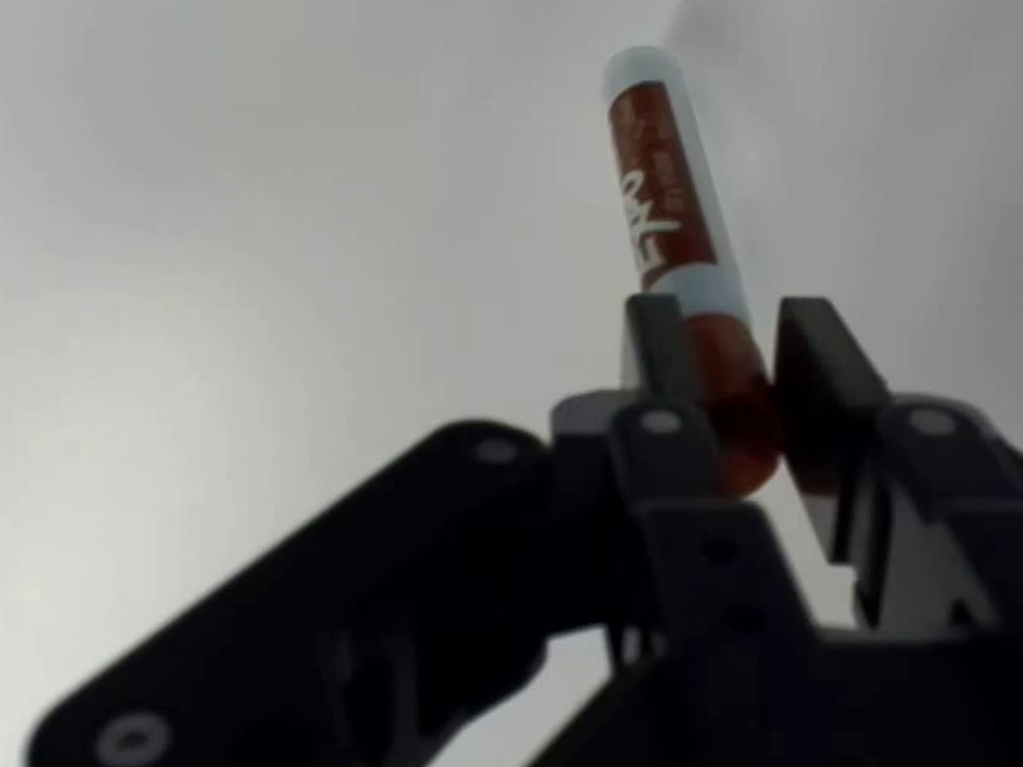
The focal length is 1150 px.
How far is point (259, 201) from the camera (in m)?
0.303
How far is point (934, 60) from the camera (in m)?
0.299
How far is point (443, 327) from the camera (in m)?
0.306
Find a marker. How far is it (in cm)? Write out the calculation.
Location: (684, 262)
Edge pixels: (640, 285), (733, 259)
Apparent size = √((733 − 640)² + (285 − 259)²) = 97 px
Actual size ≈ 1.6 cm
Distance = focal length × actual size ÷ apparent size = 1150 × 1.6 ÷ 97 = 19.0 cm
